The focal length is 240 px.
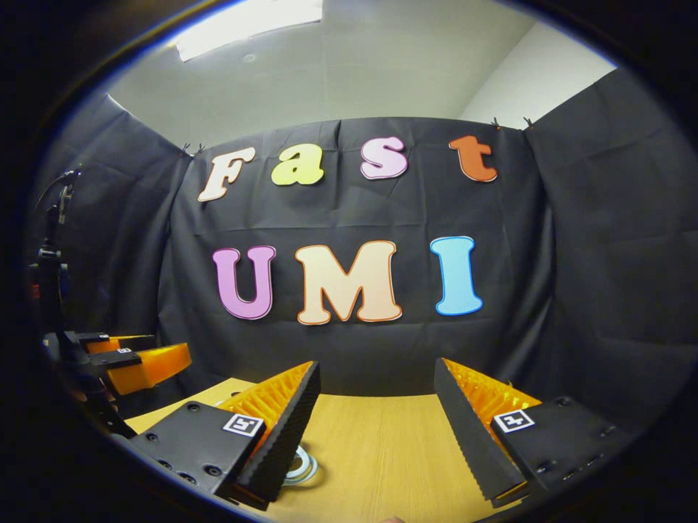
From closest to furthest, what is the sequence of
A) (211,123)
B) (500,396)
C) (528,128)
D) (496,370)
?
(500,396) → (496,370) → (528,128) → (211,123)

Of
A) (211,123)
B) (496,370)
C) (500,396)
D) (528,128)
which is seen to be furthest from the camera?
(211,123)

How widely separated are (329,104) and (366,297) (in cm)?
280.4

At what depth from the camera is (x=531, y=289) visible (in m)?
0.719

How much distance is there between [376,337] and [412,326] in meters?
0.133

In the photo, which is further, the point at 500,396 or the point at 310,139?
the point at 310,139

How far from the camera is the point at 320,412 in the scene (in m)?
0.632

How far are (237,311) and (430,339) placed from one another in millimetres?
741

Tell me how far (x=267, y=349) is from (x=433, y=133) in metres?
1.337

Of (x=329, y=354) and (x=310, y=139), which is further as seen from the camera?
(x=310, y=139)

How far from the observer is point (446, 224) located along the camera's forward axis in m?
0.841

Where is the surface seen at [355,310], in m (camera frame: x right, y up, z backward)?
(0.023, -0.198, -0.816)

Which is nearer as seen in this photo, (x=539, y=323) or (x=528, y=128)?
(x=539, y=323)

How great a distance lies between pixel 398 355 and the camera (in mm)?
754

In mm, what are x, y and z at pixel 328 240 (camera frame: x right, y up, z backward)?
(-79, 88, -876)

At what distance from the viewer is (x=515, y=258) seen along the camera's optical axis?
0.744m

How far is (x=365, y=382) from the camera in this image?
0.752 meters

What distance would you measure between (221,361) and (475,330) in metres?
1.050

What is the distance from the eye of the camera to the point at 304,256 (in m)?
0.871

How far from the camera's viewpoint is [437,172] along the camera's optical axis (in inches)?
35.32

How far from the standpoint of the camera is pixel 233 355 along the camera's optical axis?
32.51 inches

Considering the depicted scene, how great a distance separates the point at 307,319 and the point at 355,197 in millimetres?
570

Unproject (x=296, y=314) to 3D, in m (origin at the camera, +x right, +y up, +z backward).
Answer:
(-0.198, -0.221, -0.832)
